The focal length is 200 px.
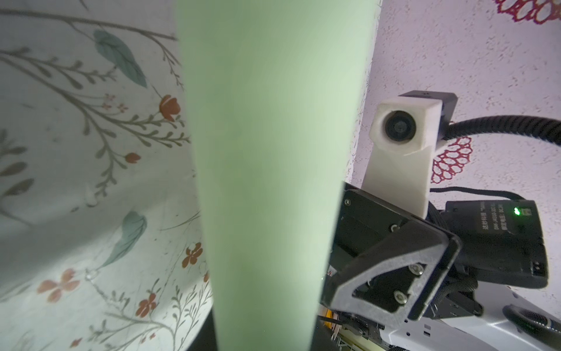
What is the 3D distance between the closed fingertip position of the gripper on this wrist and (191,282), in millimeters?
79

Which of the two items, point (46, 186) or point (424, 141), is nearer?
point (46, 186)

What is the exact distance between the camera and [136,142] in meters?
0.096

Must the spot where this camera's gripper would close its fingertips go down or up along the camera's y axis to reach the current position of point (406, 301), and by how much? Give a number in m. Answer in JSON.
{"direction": "down", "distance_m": 0.027}

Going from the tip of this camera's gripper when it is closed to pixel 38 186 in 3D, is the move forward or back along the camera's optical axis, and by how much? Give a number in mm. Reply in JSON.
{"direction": "back", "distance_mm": 22}

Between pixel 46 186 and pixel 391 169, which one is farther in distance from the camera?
pixel 391 169

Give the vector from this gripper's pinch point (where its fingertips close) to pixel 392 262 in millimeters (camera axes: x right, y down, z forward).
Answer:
(73, -5, 16)

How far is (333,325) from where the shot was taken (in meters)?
0.063

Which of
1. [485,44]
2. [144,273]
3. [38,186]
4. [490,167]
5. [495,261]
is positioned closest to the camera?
[38,186]

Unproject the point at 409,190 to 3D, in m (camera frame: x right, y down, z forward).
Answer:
(0.111, 0.012, 0.149)

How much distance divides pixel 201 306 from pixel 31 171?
5.57 inches

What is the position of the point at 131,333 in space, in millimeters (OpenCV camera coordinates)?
(-78, 89, 116)

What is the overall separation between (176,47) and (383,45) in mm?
593

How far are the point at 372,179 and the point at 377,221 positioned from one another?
0.037 m

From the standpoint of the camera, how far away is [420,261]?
0.116m

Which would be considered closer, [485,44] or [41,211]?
[41,211]

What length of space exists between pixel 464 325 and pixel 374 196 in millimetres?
194

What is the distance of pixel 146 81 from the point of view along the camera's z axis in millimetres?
94

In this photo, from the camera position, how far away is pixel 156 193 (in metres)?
0.110

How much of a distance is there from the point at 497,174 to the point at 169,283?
2.357 ft

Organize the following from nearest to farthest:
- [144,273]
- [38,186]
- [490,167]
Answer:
[38,186] < [144,273] < [490,167]

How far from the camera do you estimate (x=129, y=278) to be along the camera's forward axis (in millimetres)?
108

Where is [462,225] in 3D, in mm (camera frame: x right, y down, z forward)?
(169, 41, 165)

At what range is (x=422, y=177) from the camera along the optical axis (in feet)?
0.455

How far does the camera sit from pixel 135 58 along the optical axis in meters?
0.088

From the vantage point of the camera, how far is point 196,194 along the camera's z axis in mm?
132
